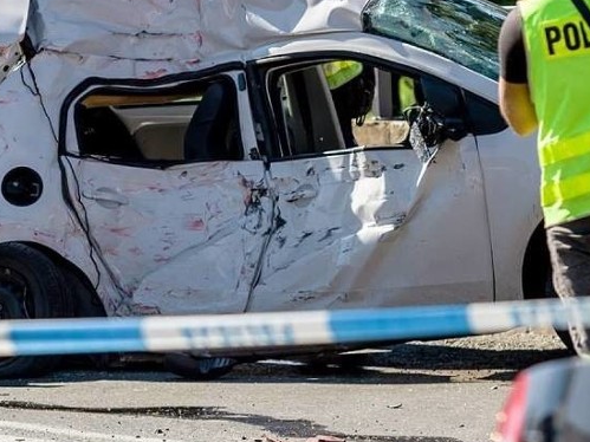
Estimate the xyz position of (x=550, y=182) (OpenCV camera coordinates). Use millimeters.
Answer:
(686, -103, 10719)

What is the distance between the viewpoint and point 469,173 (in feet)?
53.3

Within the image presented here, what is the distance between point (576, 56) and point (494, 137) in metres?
5.75

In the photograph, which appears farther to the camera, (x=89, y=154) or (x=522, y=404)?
(x=89, y=154)

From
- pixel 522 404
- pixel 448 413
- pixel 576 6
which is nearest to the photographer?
pixel 522 404

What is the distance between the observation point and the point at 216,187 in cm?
1707

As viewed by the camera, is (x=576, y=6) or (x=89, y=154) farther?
(x=89, y=154)

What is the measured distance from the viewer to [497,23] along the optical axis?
18.0 m

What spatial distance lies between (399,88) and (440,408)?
940cm

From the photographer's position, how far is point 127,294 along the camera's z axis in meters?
17.3

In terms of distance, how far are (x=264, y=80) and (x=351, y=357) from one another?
1788 mm

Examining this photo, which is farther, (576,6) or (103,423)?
(103,423)

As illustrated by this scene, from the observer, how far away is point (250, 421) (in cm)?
1533

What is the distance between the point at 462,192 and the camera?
16259 mm

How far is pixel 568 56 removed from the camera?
34.5 feet

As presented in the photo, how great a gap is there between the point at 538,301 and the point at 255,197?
1480mm

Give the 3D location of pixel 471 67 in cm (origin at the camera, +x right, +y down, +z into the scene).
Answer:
(74, -64, 1669)

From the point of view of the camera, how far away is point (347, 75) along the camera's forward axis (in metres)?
18.2

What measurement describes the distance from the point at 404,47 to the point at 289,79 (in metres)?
0.89

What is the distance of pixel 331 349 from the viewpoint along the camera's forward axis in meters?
16.4

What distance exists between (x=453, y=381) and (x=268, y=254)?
3.09 ft

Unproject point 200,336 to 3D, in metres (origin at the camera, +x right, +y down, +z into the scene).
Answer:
(-0.21, 0.25, 8.69)

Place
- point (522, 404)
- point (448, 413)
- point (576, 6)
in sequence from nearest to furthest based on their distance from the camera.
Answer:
point (522, 404)
point (576, 6)
point (448, 413)
